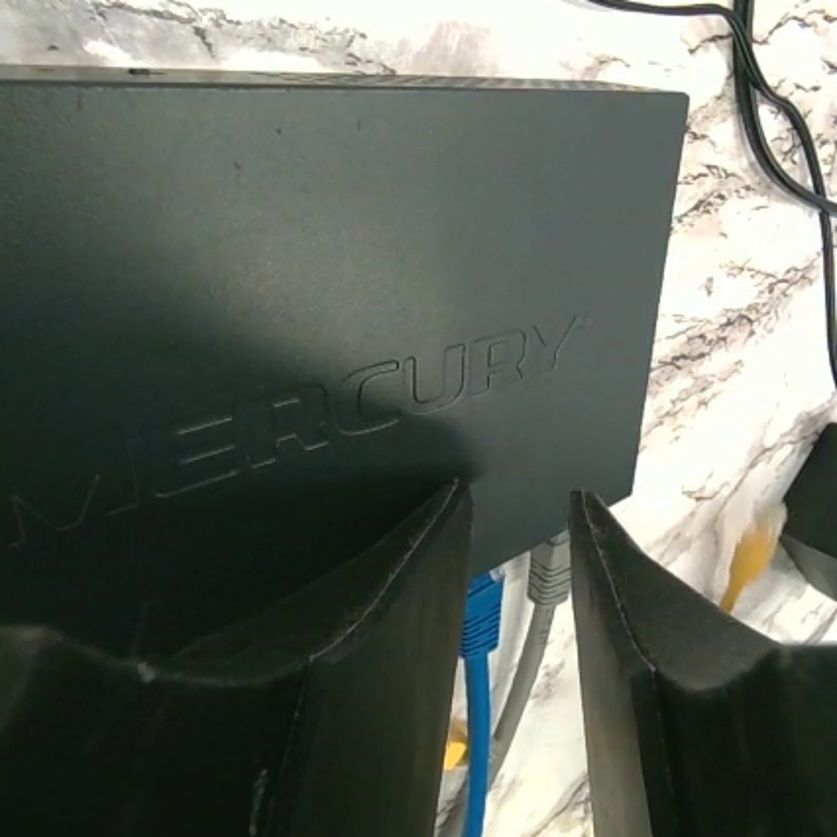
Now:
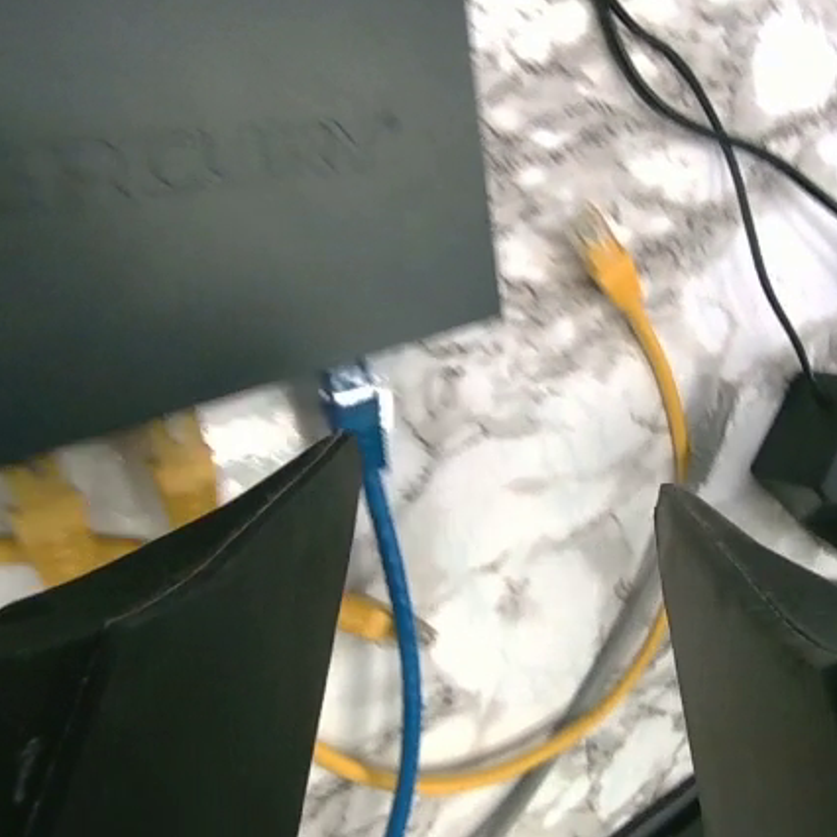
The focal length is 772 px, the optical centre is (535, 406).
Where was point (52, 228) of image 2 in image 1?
[159, 431]
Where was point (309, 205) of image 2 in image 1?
[449, 354]
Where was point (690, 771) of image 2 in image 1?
hidden
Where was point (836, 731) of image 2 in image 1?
on the gripper
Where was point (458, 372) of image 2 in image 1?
hidden
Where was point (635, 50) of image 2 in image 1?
[763, 110]
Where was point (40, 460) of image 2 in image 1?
hidden
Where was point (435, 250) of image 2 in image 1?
[565, 383]
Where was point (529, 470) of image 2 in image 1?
hidden
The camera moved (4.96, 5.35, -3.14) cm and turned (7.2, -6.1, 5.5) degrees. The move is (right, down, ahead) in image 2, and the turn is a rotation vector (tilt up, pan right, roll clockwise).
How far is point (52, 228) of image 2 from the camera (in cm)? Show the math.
Match in image 1: (159, 431)
Lens distortion: small
With the camera's turn undone = (159, 431) rotated by (-7.2, 6.1, -5.5) degrees = (260, 557)
Parallax in y = 557 − 228 = 329 px
Pixels from centre = 557 − 406 = 151 px
Depth = (focal length × move down − pixels from centre × move ahead) ÷ parallax = (772 × 5.35 − 151 × (-3.14)) ÷ 329 = (4130.2 − (-474.14)) ÷ 329 = 4604.34 ÷ 329 = 14.0 cm
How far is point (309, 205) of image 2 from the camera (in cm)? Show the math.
Match in image 1: (449, 354)
Lens distortion: small
With the camera's turn undone = (449, 354) rotated by (-7.2, 6.1, -5.5) degrees = (532, 456)
Parallax in y = 456 − 205 = 251 px
Pixels from centre = 456 − 406 = 50 px
Depth = (focal length × move down − pixels from centre × move ahead) ÷ parallax = (772 × 5.35 − 50 × (-3.14)) ÷ 251 = (4130.2 − (-157)) ÷ 251 = 4287.2 ÷ 251 = 17.1 cm
